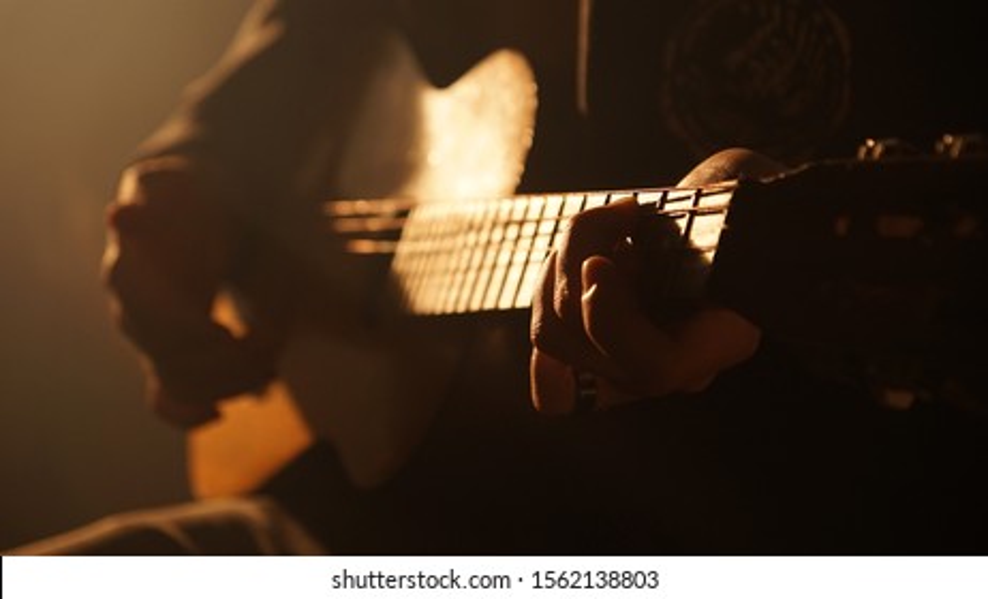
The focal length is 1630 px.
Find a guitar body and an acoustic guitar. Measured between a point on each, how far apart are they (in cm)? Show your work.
Guitar body: at (390, 349), depth ≈ 93.4 cm
Acoustic guitar: at (490, 251), depth ≈ 77.2 cm
Offset across the image ≈ 7.8 cm
Depth offset = 93.4 − 77.2 = 16.2 cm
Straight-line distance = √(offset across the image² + depth offset²) = √(7.8² + 16.2²) = 18.0 cm
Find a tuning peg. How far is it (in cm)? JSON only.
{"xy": [884, 148], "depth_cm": 61.2}
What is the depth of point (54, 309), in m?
1.079
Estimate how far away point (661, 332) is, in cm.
66.0
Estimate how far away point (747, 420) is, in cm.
78.6
